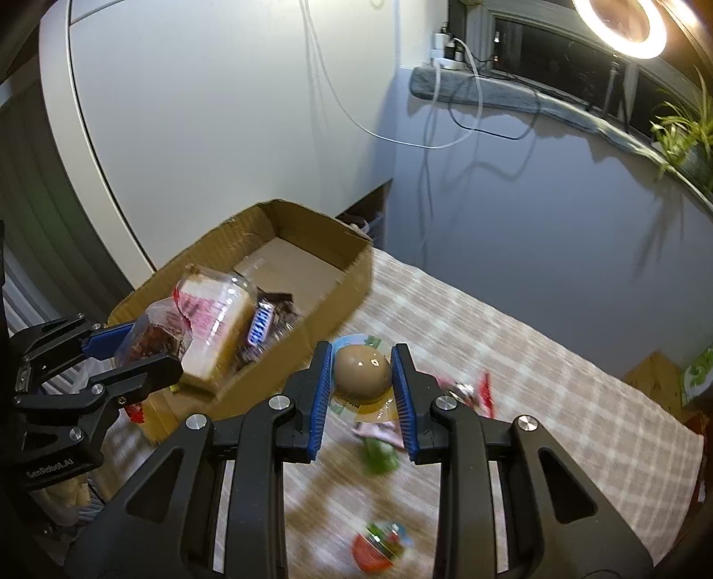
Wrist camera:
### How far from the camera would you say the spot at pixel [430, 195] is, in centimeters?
Roughly 69.8 cm.

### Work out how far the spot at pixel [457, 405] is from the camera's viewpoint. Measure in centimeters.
Roughly 7.6 cm.

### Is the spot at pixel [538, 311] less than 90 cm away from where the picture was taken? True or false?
True.

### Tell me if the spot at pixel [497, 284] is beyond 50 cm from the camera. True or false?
True.

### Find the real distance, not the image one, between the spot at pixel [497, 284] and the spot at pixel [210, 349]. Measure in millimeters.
Roughly 736 mm.

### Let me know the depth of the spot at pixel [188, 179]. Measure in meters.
Roughly 0.300 m.

